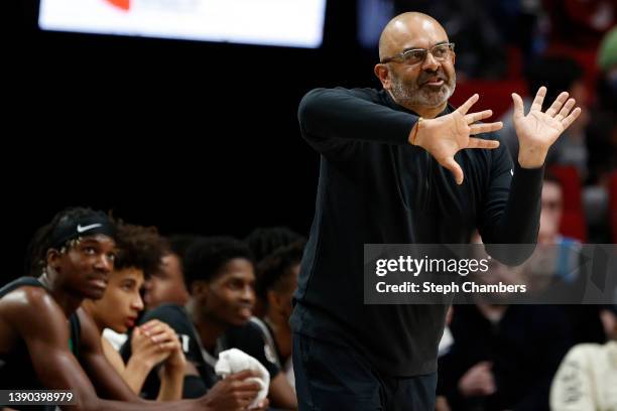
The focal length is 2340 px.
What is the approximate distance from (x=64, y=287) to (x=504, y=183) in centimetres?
239

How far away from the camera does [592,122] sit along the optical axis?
16.6m

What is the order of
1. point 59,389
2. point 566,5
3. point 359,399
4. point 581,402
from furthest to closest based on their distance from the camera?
1. point 566,5
2. point 581,402
3. point 59,389
4. point 359,399

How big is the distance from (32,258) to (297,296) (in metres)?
2.57

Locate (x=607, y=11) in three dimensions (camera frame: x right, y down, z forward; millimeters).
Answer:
(2440, -1584, 19062)

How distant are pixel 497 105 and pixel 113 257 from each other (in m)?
7.12

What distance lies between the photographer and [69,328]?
872 cm

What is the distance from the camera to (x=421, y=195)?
6.61 meters

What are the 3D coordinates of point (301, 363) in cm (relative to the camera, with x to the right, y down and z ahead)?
(-2, 45, 662)

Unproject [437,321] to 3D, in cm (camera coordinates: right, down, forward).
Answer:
(37, 34, 676)

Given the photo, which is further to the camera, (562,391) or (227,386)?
(562,391)

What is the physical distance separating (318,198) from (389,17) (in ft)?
26.3

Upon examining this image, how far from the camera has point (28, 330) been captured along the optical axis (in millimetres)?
8180

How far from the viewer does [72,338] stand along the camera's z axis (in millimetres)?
8844

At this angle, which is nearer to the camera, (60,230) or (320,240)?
(320,240)

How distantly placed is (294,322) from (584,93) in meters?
10.5

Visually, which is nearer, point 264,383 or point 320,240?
point 320,240

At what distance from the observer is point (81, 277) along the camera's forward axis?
8602mm

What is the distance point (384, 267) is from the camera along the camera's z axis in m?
6.49

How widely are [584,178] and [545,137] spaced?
32.5 feet

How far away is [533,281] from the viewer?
11758mm

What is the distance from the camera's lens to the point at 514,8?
1817 centimetres

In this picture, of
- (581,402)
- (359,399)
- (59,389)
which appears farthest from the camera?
(581,402)
